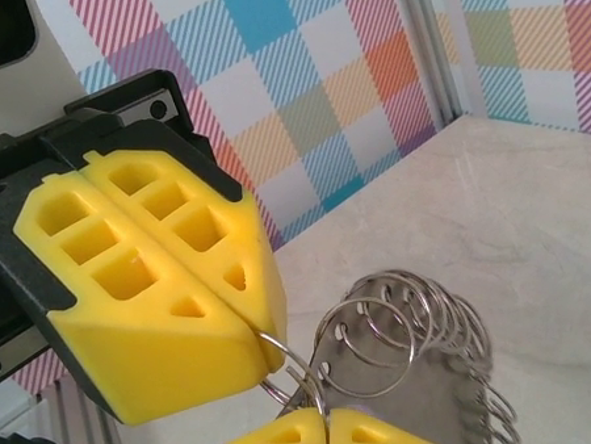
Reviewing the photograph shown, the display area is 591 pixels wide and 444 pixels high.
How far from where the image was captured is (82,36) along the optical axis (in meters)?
0.64

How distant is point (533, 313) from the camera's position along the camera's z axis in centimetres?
48.4

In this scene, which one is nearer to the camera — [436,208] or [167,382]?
[167,382]

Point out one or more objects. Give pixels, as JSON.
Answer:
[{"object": "keyring", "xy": [411, 342]}]

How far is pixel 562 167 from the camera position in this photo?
2.115ft

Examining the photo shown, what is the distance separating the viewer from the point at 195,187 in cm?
12.1

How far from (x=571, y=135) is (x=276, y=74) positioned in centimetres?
42.5

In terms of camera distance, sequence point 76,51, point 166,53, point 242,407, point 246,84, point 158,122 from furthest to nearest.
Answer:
point 246,84 > point 166,53 > point 76,51 > point 242,407 > point 158,122

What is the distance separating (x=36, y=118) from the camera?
146mm

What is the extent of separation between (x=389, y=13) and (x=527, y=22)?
0.22 metres

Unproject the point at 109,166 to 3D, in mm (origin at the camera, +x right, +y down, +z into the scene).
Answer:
(-44, -13, 124)

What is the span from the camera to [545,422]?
395 millimetres

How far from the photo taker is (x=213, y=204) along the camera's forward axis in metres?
0.12

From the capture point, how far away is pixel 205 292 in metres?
0.10

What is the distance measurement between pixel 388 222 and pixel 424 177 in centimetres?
10.6

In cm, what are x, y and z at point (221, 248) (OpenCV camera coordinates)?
(-1.5, 0.6, 11.0)

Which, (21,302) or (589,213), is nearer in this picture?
(21,302)

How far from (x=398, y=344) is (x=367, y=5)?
2.521 feet
